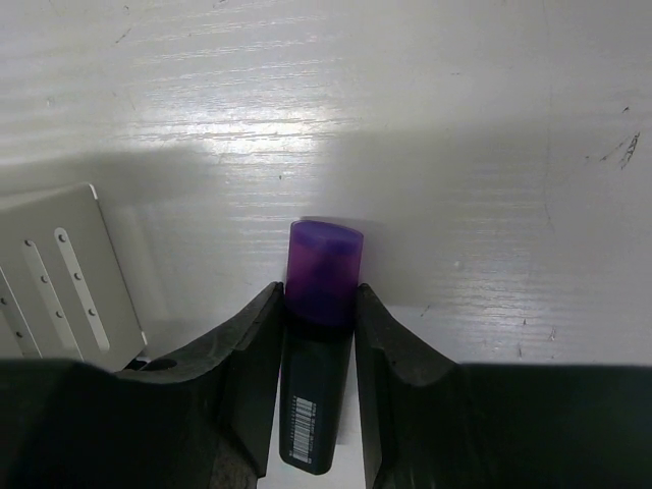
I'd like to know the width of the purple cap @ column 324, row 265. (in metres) about 0.024m
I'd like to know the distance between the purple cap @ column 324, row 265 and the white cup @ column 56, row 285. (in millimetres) about 92mm
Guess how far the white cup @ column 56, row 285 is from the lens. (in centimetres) about 13.5cm
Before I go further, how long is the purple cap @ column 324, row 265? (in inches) about 1.4in
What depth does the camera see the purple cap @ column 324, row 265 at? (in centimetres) about 13.2cm
